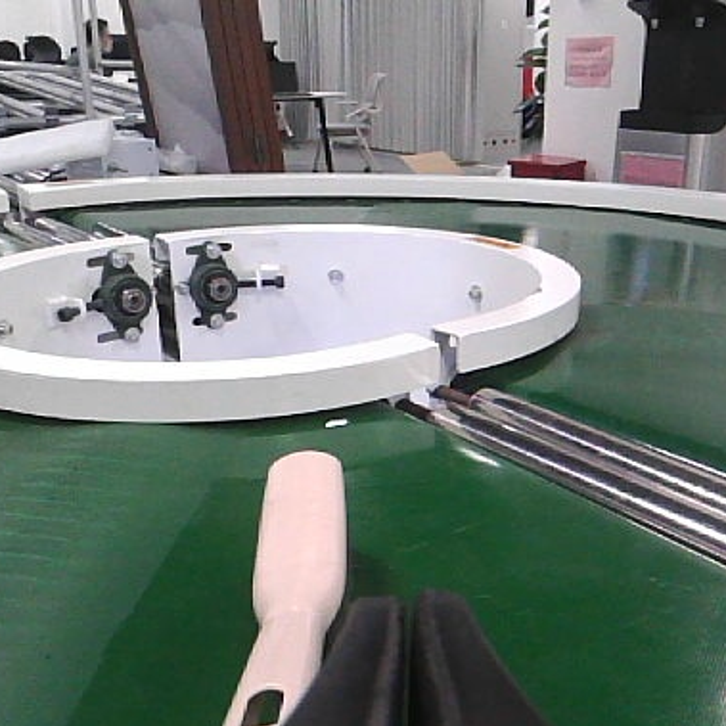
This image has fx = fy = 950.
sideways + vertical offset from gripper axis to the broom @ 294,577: 1.6 inches to the left, 4.5 inches down.
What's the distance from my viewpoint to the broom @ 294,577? 14.5 inches.
